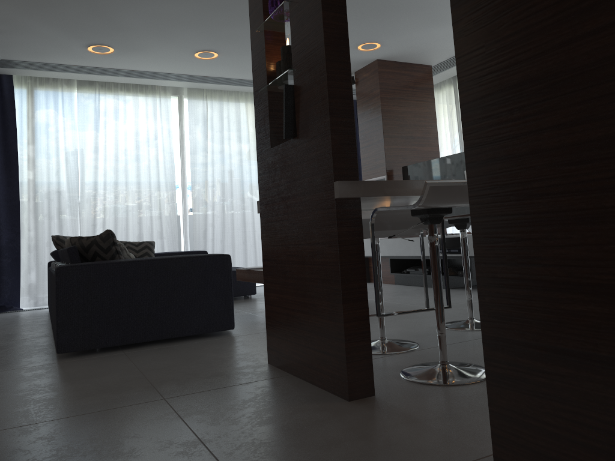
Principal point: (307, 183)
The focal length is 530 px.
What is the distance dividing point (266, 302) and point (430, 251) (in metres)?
0.81

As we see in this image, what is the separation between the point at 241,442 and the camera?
4.96 feet

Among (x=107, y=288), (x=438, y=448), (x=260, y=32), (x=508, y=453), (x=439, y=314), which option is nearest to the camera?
(x=508, y=453)

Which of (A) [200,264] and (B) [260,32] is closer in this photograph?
(B) [260,32]

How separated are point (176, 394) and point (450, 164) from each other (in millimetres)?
3846

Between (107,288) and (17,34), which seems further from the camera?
(17,34)

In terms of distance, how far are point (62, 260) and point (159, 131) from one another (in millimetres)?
2723

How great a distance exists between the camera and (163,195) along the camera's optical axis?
654cm

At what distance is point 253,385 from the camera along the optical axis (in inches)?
82.6

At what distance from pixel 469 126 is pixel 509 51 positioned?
0.20 m

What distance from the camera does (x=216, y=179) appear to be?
683 centimetres

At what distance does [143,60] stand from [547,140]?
17.1ft

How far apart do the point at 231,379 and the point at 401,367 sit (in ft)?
2.34

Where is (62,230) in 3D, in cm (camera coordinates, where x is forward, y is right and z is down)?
(593, -274, 53)

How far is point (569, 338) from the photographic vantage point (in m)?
1.06

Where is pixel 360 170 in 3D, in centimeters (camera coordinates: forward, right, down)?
(773, 77, -18)

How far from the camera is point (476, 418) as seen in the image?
1585 mm

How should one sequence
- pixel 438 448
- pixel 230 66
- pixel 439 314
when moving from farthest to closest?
pixel 230 66
pixel 439 314
pixel 438 448

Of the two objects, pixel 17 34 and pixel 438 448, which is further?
pixel 17 34

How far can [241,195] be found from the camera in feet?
22.6

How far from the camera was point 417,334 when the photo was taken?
2924mm

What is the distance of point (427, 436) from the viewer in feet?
4.81

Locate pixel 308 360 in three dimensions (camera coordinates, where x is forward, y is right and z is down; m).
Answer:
(2.09, 0.00, 0.70)
